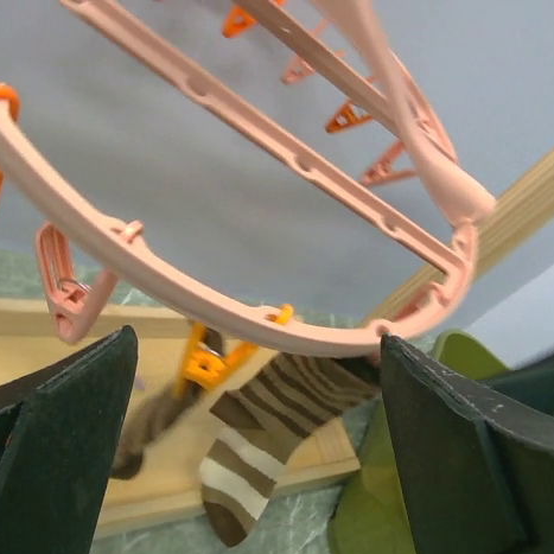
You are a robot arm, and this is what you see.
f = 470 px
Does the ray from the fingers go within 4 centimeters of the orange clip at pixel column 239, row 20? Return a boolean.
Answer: False
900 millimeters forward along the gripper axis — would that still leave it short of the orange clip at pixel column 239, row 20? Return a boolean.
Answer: False
